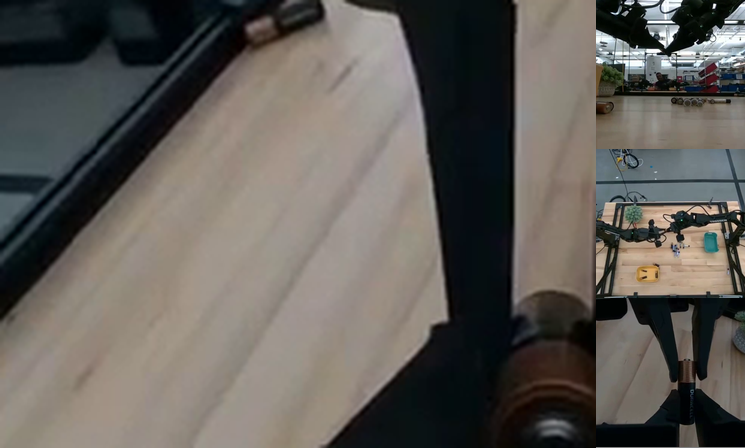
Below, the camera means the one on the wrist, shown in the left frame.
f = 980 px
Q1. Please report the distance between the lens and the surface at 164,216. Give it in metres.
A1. I'd say 0.472 metres.

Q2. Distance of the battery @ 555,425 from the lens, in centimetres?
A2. Close to 9.5 centimetres.

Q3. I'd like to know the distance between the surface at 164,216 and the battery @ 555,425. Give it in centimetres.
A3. They're about 38.7 centimetres apart.

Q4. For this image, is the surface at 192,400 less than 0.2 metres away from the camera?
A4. no

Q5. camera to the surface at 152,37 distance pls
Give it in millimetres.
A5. Around 2631 millimetres.

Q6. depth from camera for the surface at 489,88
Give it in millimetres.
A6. About 120 millimetres.

